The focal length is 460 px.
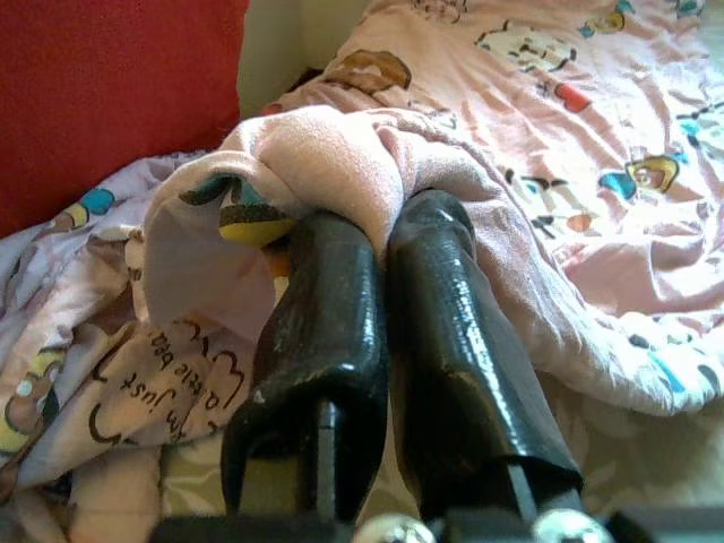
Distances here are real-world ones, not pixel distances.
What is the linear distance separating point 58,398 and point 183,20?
0.415m

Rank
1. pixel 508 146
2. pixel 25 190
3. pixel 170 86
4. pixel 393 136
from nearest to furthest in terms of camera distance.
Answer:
pixel 393 136 → pixel 25 190 → pixel 170 86 → pixel 508 146

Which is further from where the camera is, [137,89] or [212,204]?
[137,89]

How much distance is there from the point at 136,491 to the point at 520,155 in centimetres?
58.6

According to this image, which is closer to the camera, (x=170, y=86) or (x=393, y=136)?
(x=393, y=136)

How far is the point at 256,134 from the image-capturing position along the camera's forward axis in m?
0.084

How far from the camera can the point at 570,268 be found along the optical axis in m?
0.451

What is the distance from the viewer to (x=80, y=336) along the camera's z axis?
0.346 metres

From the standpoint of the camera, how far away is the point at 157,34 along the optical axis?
19.21 inches

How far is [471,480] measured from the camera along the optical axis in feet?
0.223

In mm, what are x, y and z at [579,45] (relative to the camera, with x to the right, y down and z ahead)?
(424, -421, 866)

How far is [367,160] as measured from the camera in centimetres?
8.1

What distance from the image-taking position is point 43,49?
1.268 feet

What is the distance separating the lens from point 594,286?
44.2 centimetres

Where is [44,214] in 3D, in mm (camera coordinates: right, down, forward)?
(-339, -55, 490)

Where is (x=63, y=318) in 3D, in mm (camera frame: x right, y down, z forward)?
(-222, 40, 342)

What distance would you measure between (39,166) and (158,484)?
32.6cm

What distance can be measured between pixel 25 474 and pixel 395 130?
1.169 ft

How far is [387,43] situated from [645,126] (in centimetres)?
48.3

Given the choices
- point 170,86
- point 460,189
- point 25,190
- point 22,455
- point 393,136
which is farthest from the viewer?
point 170,86

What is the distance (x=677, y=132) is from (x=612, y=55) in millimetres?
257

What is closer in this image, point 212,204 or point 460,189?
point 212,204

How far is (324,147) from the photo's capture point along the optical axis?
0.258ft
